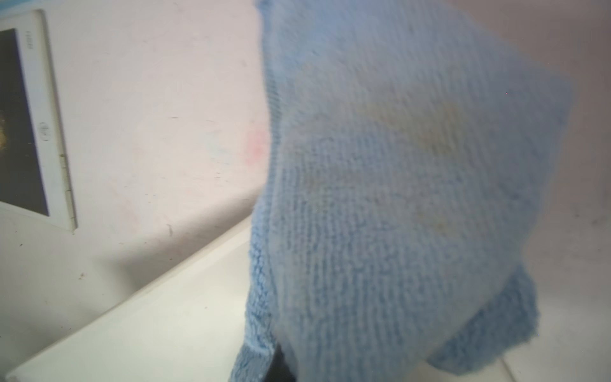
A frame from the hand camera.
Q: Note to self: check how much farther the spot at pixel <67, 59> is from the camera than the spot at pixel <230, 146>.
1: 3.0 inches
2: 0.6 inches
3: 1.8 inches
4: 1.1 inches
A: 4
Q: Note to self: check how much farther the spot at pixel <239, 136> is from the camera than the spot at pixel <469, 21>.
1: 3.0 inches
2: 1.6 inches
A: 2
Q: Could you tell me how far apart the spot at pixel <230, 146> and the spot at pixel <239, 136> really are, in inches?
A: 0.3 inches
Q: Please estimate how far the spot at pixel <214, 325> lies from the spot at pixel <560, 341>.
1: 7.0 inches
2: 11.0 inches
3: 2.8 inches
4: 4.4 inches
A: 1
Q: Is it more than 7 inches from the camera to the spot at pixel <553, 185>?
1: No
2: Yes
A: 1
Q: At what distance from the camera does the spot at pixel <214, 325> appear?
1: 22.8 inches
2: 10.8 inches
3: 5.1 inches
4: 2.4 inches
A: 3
